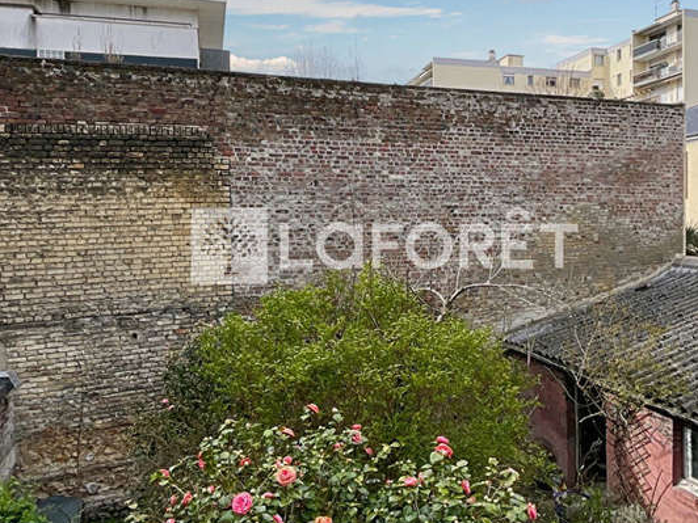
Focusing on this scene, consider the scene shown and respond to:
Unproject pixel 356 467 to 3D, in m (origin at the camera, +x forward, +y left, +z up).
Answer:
(4.15, -0.06, -1.33)

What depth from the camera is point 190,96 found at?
31.6 feet

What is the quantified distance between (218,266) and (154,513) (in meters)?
5.01

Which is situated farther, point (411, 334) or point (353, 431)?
point (411, 334)

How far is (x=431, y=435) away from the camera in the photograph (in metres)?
6.41

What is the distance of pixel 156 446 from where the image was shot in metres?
9.48

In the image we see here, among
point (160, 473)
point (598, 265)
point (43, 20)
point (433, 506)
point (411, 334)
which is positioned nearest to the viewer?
point (433, 506)

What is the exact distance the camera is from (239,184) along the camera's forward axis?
32.8 ft

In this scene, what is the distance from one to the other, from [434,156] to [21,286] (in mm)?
6703

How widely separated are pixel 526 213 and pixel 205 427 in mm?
6832

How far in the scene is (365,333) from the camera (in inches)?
268

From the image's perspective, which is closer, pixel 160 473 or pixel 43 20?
pixel 160 473

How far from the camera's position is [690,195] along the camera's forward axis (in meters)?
19.8

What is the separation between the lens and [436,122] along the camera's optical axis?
11012 mm

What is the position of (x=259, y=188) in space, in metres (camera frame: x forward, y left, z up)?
(10.10, 1.39, 1.17)

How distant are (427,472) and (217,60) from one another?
1955 centimetres

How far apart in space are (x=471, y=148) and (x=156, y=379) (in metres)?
6.51

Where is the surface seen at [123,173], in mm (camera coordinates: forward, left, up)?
(9389, 3229, 1289)

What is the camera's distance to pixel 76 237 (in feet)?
30.3

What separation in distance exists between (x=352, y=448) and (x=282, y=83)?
6901mm

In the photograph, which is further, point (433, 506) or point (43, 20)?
point (43, 20)

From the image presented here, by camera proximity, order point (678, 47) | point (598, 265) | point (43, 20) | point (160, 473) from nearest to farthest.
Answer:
point (160, 473)
point (598, 265)
point (43, 20)
point (678, 47)

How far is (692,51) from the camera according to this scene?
119 feet
